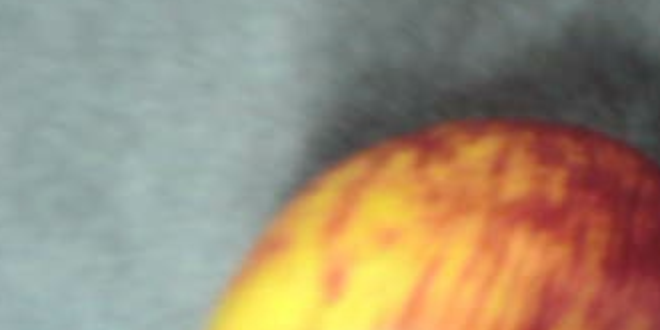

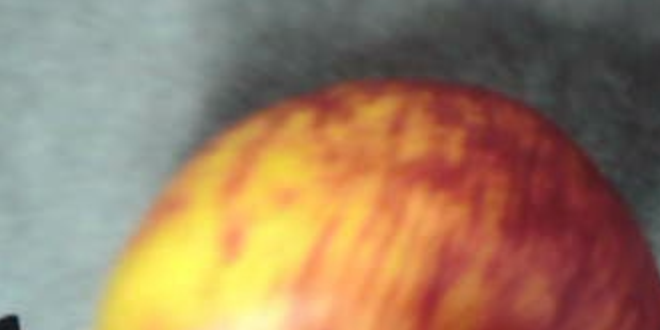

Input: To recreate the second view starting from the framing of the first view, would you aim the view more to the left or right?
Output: right
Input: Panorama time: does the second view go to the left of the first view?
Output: no
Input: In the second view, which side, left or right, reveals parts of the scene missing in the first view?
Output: right
